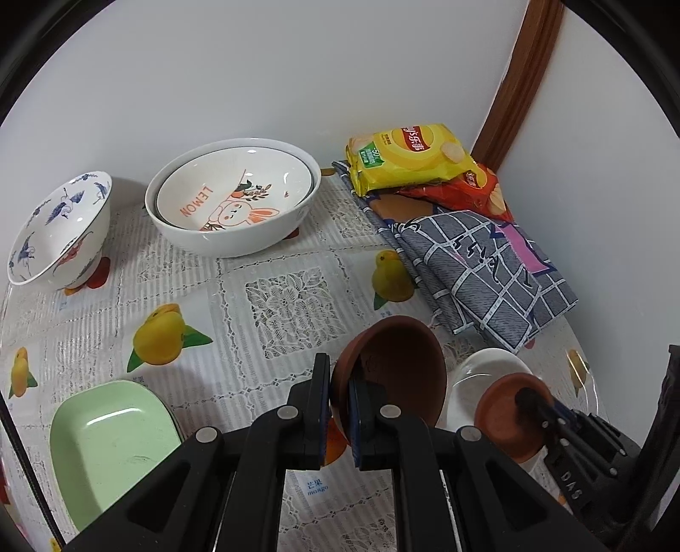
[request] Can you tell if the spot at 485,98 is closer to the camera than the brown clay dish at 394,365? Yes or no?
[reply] No.
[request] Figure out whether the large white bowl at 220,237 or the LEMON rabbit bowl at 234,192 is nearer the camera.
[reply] The large white bowl.
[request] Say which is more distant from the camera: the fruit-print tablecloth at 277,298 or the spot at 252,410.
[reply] The fruit-print tablecloth at 277,298.
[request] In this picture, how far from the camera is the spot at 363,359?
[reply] Around 5.5 inches.
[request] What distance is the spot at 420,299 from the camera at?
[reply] Around 11.1 inches.
